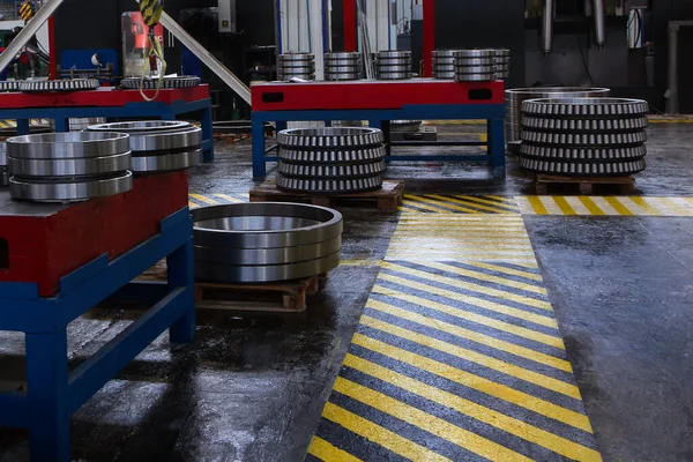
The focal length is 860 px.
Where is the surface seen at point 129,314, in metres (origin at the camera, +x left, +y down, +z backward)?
(1.14, 0.44, -4.51)

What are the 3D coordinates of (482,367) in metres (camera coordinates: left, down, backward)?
(-0.58, 0.58, -3.65)

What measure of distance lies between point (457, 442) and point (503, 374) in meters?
0.70

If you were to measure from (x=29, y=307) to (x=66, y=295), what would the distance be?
114 millimetres

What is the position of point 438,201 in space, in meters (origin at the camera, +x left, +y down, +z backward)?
(-0.84, -0.27, -7.85)

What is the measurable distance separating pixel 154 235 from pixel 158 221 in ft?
0.24

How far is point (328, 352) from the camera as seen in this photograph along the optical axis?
387 cm

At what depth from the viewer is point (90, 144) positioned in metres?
2.87

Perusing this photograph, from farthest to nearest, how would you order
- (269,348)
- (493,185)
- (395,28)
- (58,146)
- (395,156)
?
(395,28) > (395,156) > (493,185) > (269,348) > (58,146)

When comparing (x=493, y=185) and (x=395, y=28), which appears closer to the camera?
(x=493, y=185)

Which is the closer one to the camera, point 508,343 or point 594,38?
point 508,343

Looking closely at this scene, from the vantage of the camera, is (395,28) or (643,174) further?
(395,28)

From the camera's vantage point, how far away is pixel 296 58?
10047 millimetres

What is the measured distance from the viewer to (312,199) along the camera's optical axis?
748cm

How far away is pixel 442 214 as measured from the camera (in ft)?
23.6

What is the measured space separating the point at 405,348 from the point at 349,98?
5386mm

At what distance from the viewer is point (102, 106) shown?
32.2 feet

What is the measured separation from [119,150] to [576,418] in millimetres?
1910

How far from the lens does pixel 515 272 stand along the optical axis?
17.2 ft

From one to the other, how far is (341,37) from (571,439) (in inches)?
605

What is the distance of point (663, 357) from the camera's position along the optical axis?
12.3 ft

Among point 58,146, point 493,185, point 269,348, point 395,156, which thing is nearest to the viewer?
point 58,146

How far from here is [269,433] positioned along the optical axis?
3033mm
